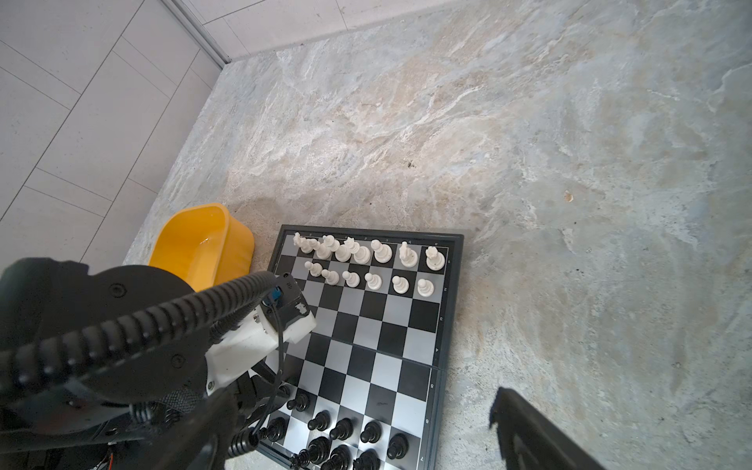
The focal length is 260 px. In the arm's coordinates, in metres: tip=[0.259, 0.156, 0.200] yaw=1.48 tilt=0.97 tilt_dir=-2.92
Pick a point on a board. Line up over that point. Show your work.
Board: pixel (366, 366)
Spot straight below the gripper: (437, 391)
Offset right in the picture ≈ -0.068 m
Offset up in the picture ≈ 0.022 m
Picture right, in the arm's axes = (cos(yaw), sin(yaw)) = (cos(1.48), sin(1.48)) = (0.091, 0.996)
Picture up, in the arm's axes = (-sin(yaw), cos(yaw)) = (-0.996, 0.091)
Move = offset right × picture right + offset up × picture up = -0.068 × (0.091, 0.996) + 0.022 × (-0.996, 0.091) = (-0.028, -0.066) m
New position = tip + move = (0.259, 0.156) + (-0.028, -0.066) = (0.231, 0.090) m
Distance to move = √((-0.028)² + (-0.066)²) = 0.072 m
Lined up already (within 0.02 m)? 0.072 ≥ 0.02, so no
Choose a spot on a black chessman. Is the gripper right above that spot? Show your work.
Black chessman: pixel (372, 433)
Spot straight below the gripper: (437, 391)
Offset right in the picture ≈ -0.062 m
Offset up in the picture ≈ -0.032 m
Picture right, in the arm's axes = (cos(yaw), sin(yaw)) = (cos(1.48), sin(1.48)) = (0.091, 0.996)
Picture up, in the arm's axes = (-sin(yaw), cos(yaw)) = (-0.996, 0.091)
Move = offset right × picture right + offset up × picture up = -0.062 × (0.091, 0.996) + (-0.032) × (-0.996, 0.091) = (0.026, -0.065) m
New position = tip + move = (0.259, 0.156) + (0.026, -0.065) = (0.285, 0.091) m
Distance to move = √(0.026² + (-0.065)²) = 0.070 m
Lined up (within 0.02 m)? 0.070 ≥ 0.02, so no
